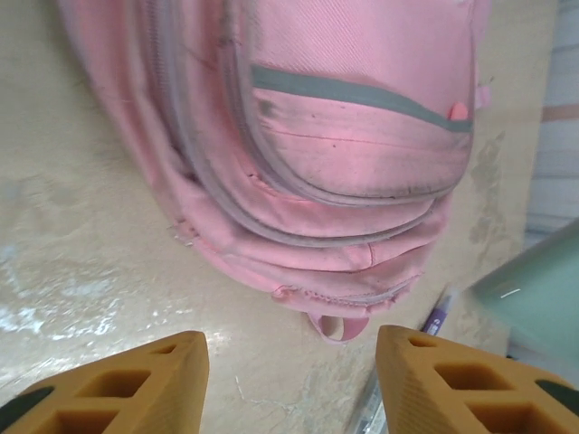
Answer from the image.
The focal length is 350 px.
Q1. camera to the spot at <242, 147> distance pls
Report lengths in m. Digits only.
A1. 0.164

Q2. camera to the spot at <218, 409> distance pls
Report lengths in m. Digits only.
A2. 0.252

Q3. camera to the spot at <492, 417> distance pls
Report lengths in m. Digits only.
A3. 0.059

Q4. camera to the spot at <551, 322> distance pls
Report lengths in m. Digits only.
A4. 0.162

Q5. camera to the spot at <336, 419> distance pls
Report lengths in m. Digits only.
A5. 0.339

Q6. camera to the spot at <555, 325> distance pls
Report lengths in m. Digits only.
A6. 0.163

